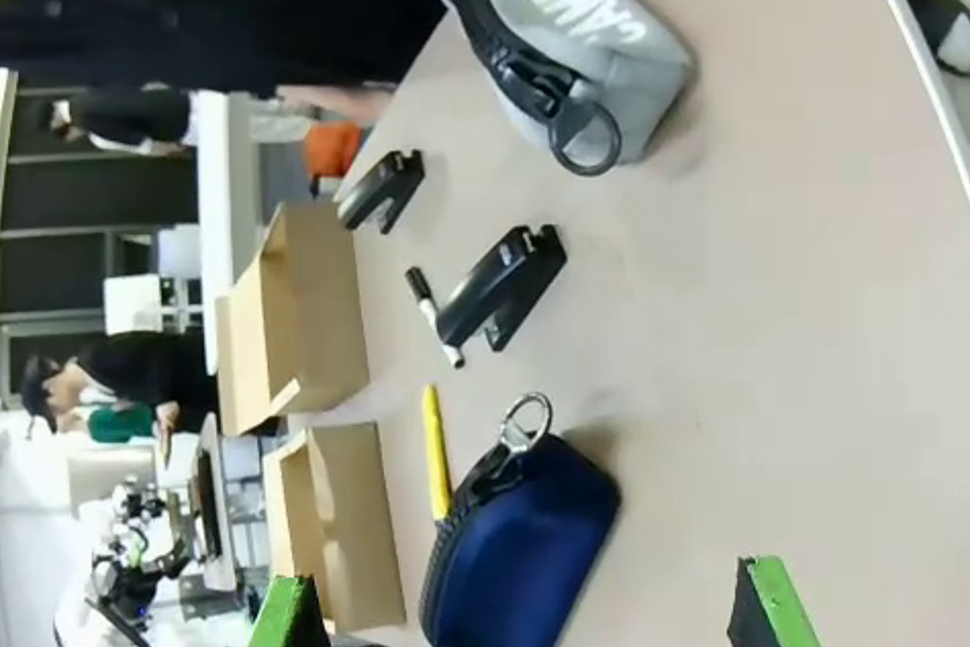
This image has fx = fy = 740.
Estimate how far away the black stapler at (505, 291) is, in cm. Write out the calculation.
True span ≈ 5.1 cm
Opposite edges: (475, 267), (529, 310)
Span in pixels = √((529 - 475)² + (310 - 267)²) = 69 px
Distance from the camera = focal length · true span / span in pixels = 740 · 5.1 / 69 = 54.7 cm
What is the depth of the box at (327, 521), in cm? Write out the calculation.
True span ≈ 23.5 cm
Opposite edges: (313, 428), (345, 632)
Span in pixels = √((345 - 313)² + (632 - 428)²) = 206 px
Distance from the camera = focal length · true span / span in pixels = 740 · 23.5 / 206 = 84.4 cm
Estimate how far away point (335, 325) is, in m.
0.879
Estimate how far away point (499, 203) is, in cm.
57.2
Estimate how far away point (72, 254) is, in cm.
538.5
